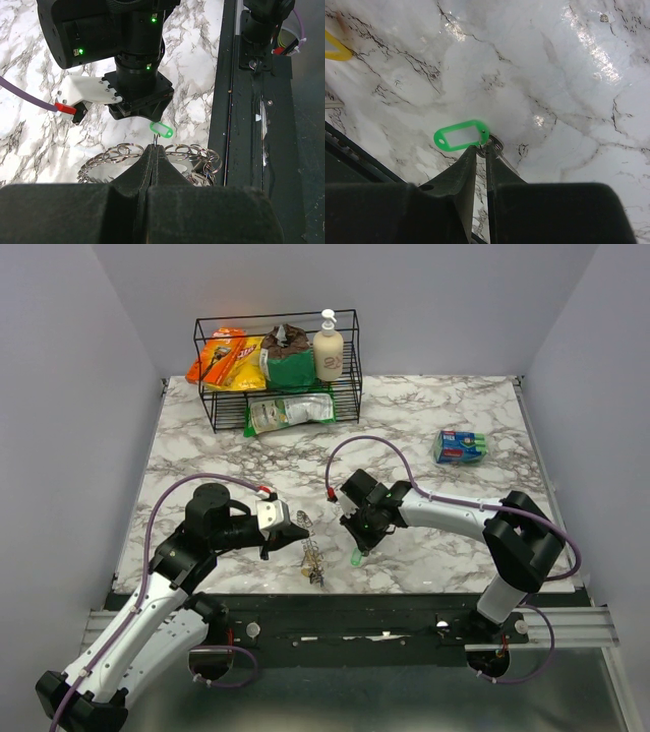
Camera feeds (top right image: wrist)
> Does the end effector need a leftward or rightward shift to align with the green key located at x=461, y=137?
Left.
> how far forward along the gripper's pointing direction is the green key located at x=461, y=137 relative to the finger tips
Give it in mm.
16 mm.
